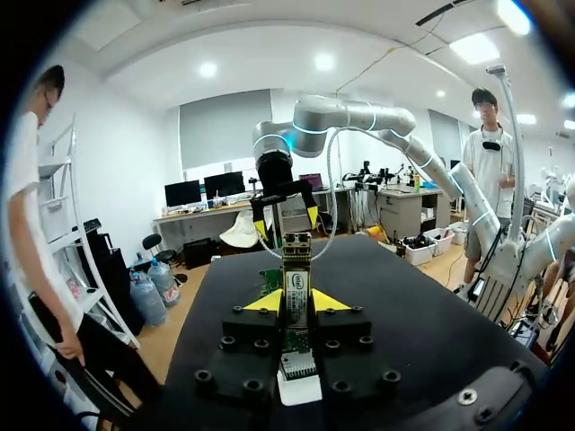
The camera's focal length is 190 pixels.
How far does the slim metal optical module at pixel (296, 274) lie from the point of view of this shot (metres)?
0.098 metres

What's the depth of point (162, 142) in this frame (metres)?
2.481 metres

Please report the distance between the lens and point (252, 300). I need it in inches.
18.5 inches

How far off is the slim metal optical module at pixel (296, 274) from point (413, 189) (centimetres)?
261.8 centimetres

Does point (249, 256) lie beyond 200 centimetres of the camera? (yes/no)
No

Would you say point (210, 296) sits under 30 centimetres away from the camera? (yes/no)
No

